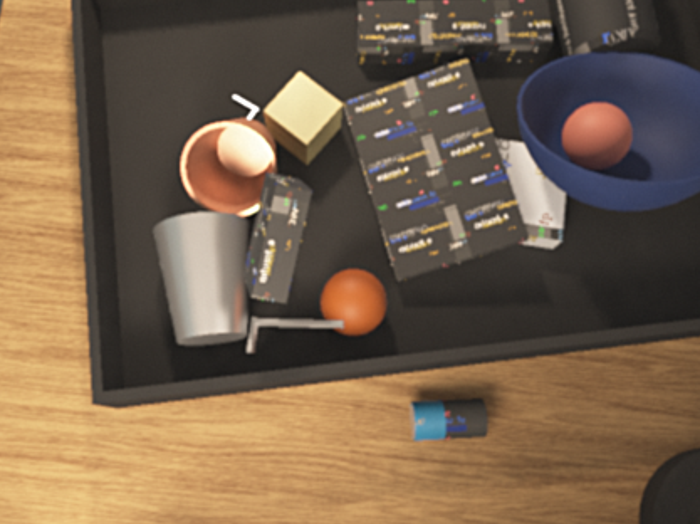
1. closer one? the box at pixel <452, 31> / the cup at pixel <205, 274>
The cup.
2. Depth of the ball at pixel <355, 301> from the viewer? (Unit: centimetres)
61.6cm.
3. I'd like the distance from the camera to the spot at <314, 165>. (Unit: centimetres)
70.2cm.
